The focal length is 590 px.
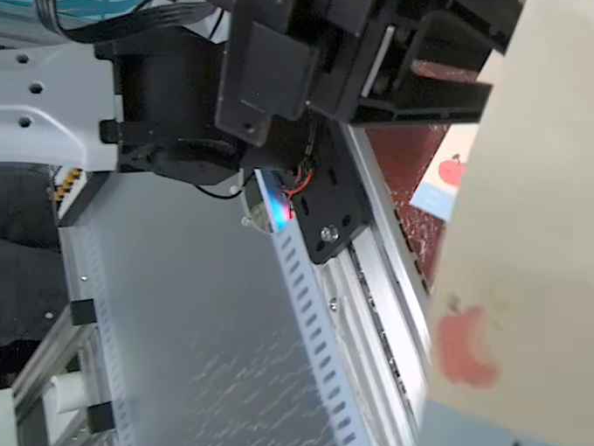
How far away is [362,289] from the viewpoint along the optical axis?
44.6 cm

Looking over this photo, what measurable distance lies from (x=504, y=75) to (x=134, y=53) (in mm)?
289

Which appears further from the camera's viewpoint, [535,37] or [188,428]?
[188,428]

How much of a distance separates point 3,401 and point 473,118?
1.018 m

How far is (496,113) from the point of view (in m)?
0.145

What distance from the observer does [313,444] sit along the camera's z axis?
1.605ft

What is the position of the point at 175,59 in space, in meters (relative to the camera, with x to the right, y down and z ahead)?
(-0.069, -0.095, 0.391)

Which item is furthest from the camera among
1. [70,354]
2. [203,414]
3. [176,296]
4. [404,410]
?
[70,354]

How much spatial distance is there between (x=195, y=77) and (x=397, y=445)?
10.21 inches

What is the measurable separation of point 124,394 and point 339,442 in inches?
15.09

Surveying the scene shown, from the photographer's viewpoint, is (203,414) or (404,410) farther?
(203,414)

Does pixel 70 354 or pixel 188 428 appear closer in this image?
pixel 188 428

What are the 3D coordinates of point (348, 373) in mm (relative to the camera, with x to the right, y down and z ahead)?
(42, 102, 453)

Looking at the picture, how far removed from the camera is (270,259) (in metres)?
0.538

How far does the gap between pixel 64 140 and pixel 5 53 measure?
0.167 feet

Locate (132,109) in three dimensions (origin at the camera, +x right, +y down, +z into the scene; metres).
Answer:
(-0.089, -0.063, 0.383)

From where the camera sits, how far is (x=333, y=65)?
16.6 centimetres

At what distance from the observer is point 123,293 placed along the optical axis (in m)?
0.790

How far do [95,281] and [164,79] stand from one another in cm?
51.8

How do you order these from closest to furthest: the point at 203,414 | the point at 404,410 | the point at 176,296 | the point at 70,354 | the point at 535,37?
the point at 535,37
the point at 404,410
the point at 203,414
the point at 176,296
the point at 70,354

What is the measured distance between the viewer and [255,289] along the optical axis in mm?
558

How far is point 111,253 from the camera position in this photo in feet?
2.679

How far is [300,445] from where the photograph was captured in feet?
1.650
